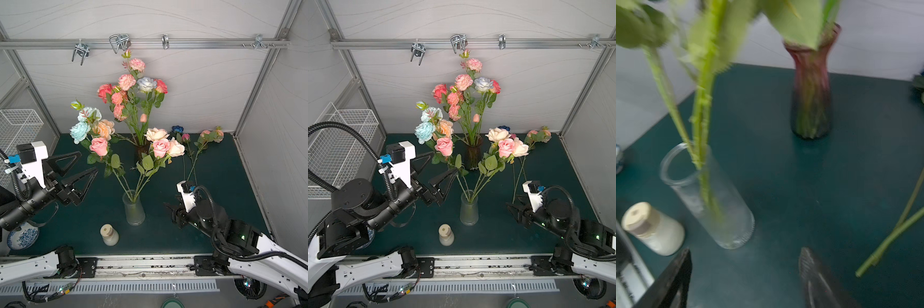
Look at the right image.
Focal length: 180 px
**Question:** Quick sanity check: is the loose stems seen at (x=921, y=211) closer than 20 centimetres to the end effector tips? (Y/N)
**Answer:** N

